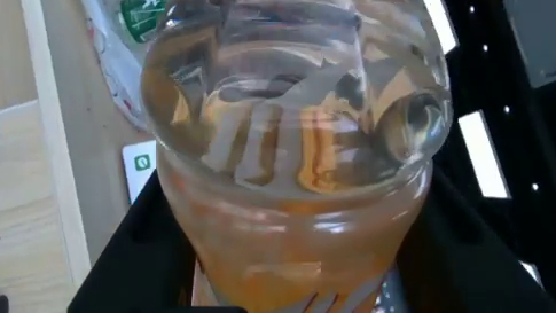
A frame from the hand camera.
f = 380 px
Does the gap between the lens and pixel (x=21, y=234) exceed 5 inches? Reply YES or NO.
YES
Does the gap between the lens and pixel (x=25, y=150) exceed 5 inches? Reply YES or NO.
YES
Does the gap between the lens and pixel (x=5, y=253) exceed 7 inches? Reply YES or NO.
YES
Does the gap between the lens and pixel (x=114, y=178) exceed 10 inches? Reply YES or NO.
YES
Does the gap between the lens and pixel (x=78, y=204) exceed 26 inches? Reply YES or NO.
NO
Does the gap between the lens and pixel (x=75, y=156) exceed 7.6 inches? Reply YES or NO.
YES
